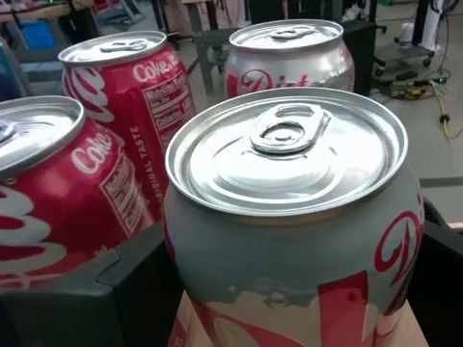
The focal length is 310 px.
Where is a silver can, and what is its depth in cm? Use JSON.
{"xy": [292, 208], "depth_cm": 6.5}
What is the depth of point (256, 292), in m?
0.067
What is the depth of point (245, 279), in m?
0.066
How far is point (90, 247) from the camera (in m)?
0.091
